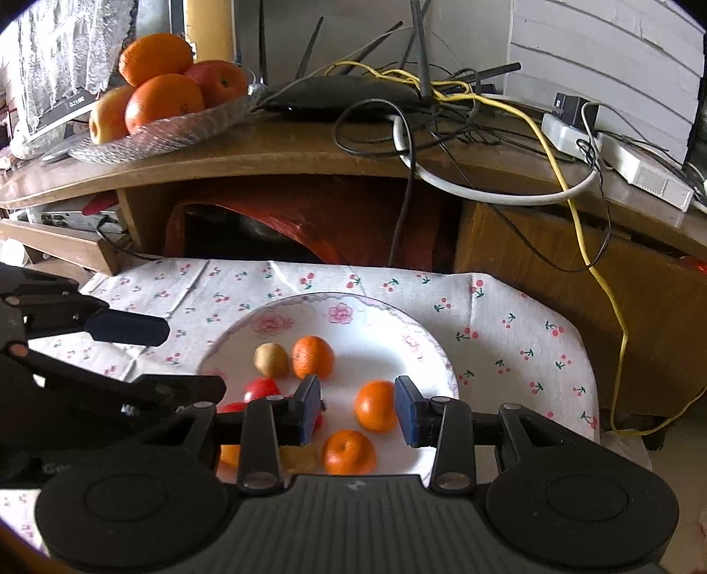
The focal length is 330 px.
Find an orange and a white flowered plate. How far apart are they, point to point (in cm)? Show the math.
Orange: pixel (376, 405), depth ~ 19.7 cm
White flowered plate: pixel (309, 309), depth ~ 26.6 cm
Difference in the image plane ~ 7.7 cm
Depth difference = 26.6 - 19.7 = 6.9 cm
Straight-line distance = sqrt(difference in the image plane**2 + depth difference**2) = sqrt(7.7**2 + 6.9**2) = 10.3 cm
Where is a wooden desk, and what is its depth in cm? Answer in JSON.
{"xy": [309, 159], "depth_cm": 24.5}
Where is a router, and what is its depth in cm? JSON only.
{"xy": [340, 97], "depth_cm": 32.0}
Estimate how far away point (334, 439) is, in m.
0.187
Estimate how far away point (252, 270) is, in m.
0.338
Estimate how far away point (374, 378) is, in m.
0.240
